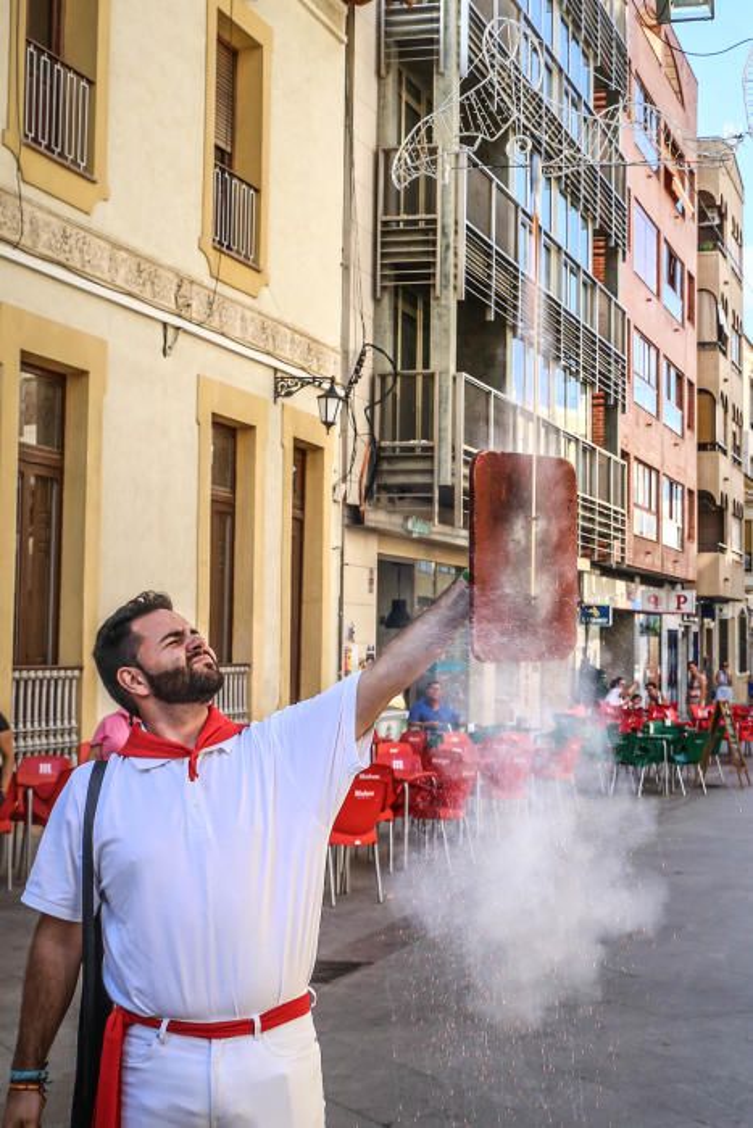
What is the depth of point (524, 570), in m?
2.549
